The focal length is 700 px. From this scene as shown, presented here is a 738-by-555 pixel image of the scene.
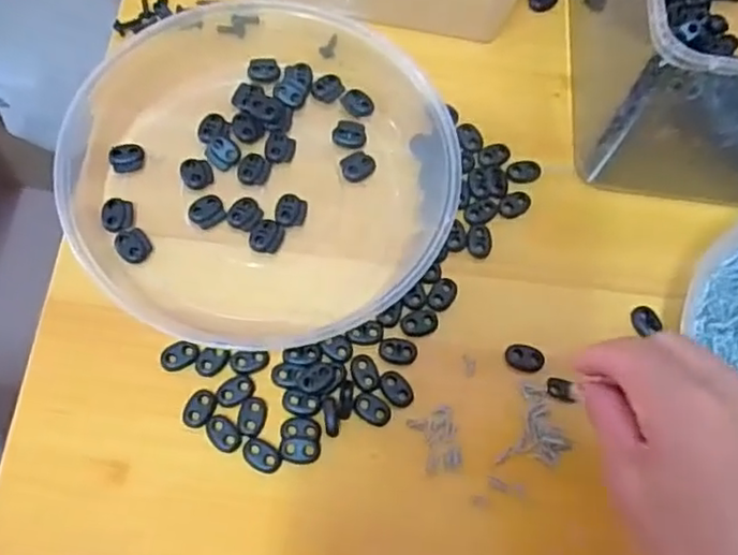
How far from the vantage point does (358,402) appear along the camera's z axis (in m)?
0.391

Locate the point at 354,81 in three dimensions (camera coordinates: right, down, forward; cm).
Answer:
(-1.0, -13.2, 47.6)

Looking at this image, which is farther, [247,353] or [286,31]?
[286,31]

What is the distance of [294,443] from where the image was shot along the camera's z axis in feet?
1.242

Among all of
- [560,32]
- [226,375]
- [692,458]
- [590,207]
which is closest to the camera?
[692,458]

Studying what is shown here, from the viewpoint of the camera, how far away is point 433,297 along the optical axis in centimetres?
42.2

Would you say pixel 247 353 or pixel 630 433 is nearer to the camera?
pixel 630 433

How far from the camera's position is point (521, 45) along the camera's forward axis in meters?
0.511

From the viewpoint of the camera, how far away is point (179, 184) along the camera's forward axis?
0.433 meters

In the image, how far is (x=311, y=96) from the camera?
470 millimetres

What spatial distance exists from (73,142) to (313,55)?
0.567ft

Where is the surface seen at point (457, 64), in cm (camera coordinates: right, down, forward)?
(6.1, -14.9, 50.1)

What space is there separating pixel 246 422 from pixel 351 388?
2.42 inches

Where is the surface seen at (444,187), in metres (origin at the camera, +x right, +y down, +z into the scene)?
(0.044, -0.053, 0.418)

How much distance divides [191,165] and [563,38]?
0.920 ft

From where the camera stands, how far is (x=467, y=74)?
497mm

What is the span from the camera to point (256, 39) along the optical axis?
1.591ft

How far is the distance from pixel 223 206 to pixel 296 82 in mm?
103

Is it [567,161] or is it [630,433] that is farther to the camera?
[567,161]

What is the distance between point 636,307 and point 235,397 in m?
0.247

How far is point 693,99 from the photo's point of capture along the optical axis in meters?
0.456

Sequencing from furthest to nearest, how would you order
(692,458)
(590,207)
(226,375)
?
1. (590,207)
2. (226,375)
3. (692,458)

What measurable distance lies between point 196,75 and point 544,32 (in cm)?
24.8
